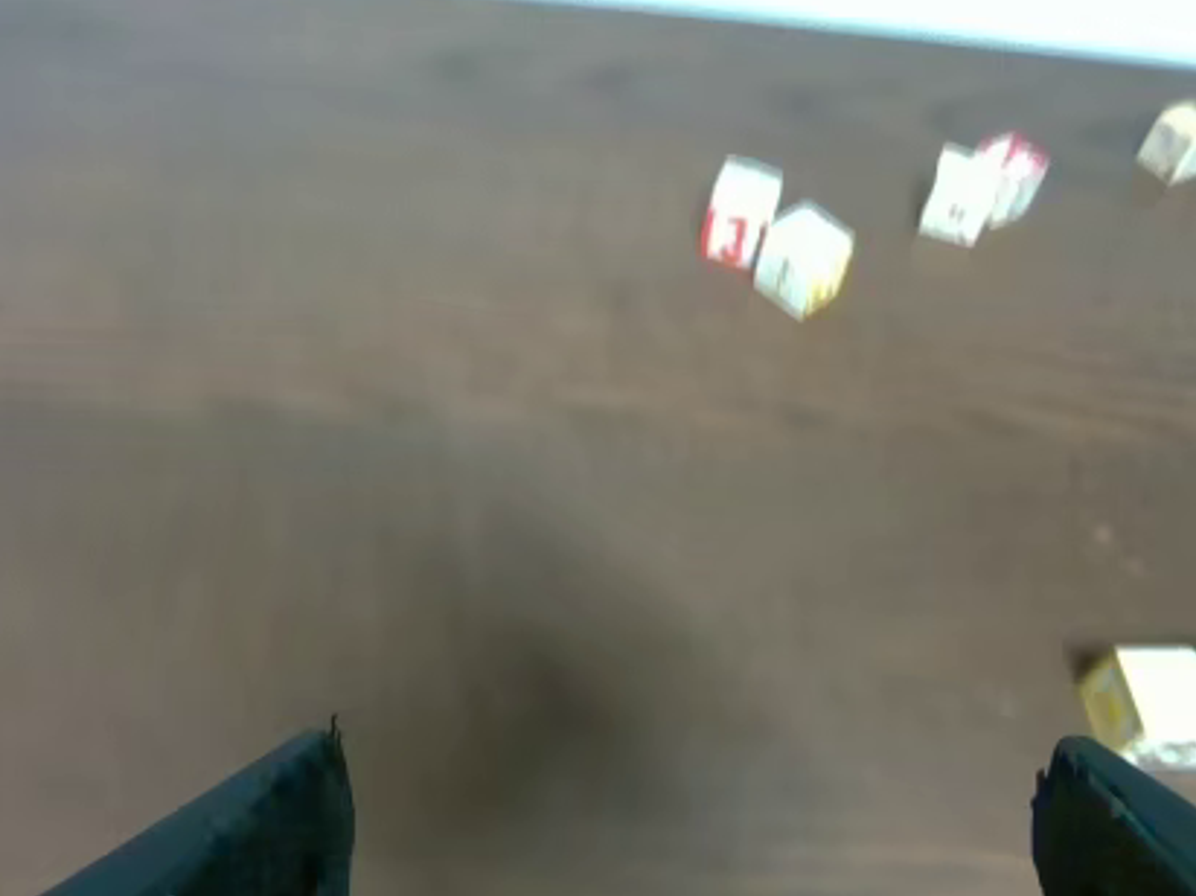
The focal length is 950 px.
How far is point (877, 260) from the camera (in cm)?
47.2
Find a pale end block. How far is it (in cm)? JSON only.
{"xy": [1177, 146], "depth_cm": 55.3}
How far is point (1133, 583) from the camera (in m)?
0.372
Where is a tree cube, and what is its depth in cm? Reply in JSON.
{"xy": [801, 263], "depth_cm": 41.9}
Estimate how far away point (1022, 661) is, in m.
0.343
